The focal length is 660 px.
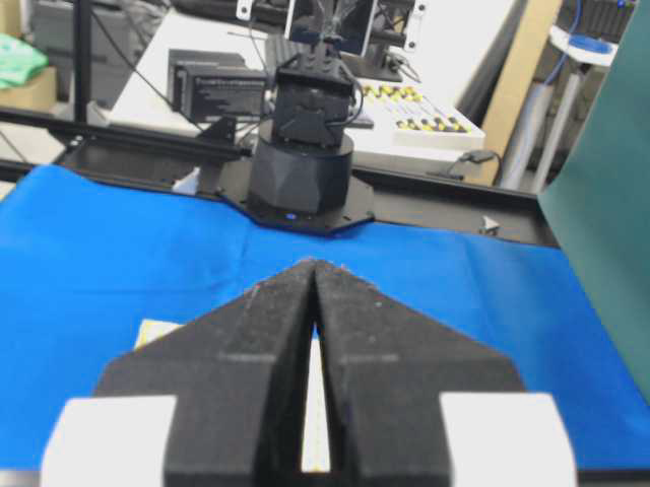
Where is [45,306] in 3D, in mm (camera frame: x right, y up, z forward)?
(-240, -47, 574)

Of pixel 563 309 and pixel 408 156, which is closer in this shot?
pixel 563 309

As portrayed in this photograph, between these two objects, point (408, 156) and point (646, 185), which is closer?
point (646, 185)

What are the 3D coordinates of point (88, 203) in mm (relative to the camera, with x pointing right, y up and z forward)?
(-262, 56, 744)

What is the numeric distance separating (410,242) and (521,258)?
134 mm

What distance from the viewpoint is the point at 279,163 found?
72.7 cm

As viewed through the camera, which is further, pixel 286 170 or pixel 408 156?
pixel 408 156

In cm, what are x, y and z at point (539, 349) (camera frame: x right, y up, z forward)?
(20.9, -9.3, 63.1)

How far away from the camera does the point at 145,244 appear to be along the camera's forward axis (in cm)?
68.8

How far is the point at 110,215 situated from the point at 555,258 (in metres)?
0.522

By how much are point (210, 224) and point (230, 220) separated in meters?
0.025

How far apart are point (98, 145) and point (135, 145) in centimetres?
5.0

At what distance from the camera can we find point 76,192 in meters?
0.760

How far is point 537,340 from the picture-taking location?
25.35 inches

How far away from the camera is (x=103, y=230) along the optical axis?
697 mm

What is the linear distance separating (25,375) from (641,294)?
0.531 m

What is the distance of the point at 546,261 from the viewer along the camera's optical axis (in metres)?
0.787

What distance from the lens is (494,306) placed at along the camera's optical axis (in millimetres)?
683

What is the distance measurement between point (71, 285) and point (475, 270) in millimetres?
427

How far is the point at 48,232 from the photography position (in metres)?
0.679

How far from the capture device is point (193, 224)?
29.07 inches
